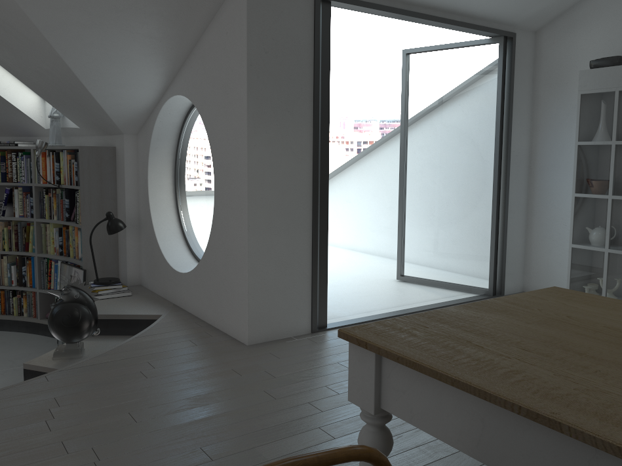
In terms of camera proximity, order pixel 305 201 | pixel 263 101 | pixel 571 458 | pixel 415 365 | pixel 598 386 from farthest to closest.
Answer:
pixel 305 201 > pixel 263 101 > pixel 415 365 > pixel 598 386 > pixel 571 458

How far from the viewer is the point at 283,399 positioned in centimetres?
309

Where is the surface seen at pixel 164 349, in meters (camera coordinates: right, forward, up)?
(-0.97, 3.88, -0.77)

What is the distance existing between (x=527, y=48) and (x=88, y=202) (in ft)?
14.5

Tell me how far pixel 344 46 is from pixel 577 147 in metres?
15.7

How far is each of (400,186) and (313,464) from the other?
5.01 metres

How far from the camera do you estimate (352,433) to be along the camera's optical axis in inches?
107

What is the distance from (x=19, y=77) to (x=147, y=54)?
180 cm

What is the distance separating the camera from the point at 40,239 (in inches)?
250

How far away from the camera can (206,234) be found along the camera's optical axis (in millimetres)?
20287

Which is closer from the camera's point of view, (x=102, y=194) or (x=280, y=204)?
(x=280, y=204)

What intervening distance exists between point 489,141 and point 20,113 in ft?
73.7

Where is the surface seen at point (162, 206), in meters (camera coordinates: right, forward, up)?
(-1.41, 5.51, 0.25)

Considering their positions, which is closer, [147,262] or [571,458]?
[571,458]

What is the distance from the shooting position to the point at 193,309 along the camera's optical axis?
4.72 m

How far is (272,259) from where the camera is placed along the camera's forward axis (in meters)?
4.00

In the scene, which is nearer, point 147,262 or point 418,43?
point 147,262

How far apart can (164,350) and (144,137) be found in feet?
7.83

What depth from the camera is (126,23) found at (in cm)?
392

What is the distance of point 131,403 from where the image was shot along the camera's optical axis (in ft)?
9.93

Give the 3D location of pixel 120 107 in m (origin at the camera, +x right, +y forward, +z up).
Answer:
(-1.65, 5.02, 1.09)

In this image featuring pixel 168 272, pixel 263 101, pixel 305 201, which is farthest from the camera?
pixel 168 272

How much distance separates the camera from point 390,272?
6501 mm
